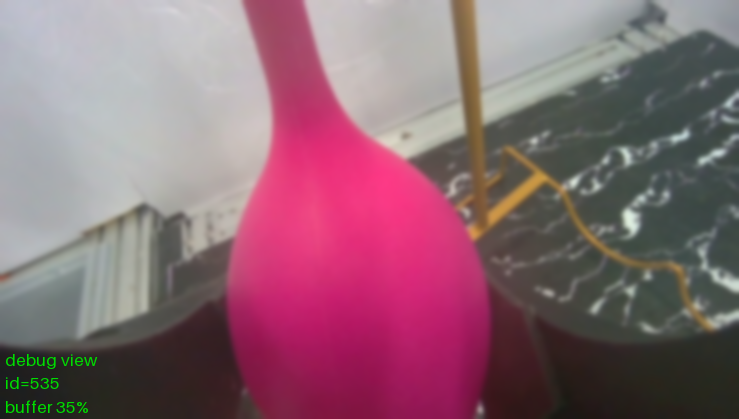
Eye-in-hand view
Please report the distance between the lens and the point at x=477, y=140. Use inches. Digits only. 9.1
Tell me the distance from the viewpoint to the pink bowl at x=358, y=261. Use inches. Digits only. 3.0
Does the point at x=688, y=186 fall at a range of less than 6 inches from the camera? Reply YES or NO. NO
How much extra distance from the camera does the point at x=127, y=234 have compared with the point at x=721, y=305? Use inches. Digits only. 8.2
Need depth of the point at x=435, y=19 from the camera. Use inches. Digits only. 17.4
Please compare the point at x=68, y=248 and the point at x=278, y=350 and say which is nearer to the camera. point at x=278, y=350
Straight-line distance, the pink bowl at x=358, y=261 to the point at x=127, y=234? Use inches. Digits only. 21.1
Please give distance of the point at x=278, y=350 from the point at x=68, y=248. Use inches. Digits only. 23.1
